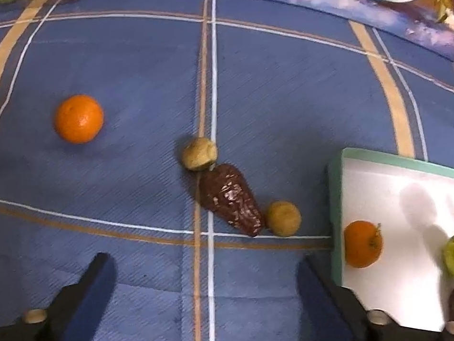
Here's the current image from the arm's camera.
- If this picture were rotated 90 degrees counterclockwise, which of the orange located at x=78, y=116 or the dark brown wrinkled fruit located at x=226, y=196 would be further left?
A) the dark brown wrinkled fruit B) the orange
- B)
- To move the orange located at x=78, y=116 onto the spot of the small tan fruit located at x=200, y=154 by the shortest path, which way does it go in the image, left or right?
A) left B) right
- B)
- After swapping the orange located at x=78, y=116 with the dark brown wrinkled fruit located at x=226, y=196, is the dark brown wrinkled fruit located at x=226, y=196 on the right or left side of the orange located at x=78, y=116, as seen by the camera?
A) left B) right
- A)
